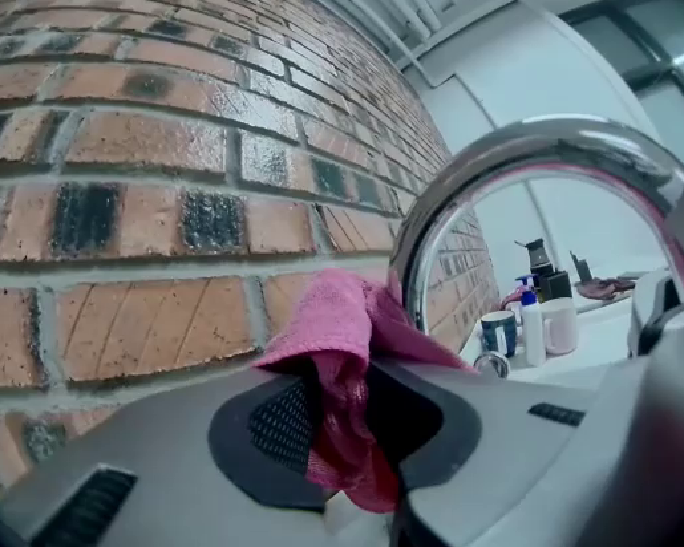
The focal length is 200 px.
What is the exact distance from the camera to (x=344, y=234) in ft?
0.655

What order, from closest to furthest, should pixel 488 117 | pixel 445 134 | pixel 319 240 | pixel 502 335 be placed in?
pixel 319 240, pixel 502 335, pixel 488 117, pixel 445 134

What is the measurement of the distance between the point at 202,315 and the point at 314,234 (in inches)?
4.24

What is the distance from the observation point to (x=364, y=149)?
276 mm

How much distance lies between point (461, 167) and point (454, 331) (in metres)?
0.388

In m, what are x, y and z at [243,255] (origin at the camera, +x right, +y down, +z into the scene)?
(-0.066, -0.011, 0.125)

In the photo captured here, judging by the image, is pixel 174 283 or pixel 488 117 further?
pixel 488 117

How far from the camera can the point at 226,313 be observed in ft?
0.360

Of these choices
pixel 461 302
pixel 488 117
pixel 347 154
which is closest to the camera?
pixel 347 154

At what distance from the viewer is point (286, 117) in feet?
0.575

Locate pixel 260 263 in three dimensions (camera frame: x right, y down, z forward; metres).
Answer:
(-0.056, -0.006, 0.132)

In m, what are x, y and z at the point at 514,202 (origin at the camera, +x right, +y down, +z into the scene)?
(1.092, -0.428, 0.989)

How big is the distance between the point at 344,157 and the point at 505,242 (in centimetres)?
133.4

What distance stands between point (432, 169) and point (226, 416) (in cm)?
72.3

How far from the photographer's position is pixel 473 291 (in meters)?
0.554

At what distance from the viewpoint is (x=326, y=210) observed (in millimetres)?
188

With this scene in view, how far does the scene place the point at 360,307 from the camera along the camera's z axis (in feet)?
0.341

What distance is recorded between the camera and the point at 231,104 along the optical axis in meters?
0.131

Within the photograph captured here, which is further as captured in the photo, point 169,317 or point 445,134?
point 445,134

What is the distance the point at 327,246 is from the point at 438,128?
1700 millimetres

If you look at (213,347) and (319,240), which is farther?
(319,240)

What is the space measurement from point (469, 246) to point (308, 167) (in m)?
0.694

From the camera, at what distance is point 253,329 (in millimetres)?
119
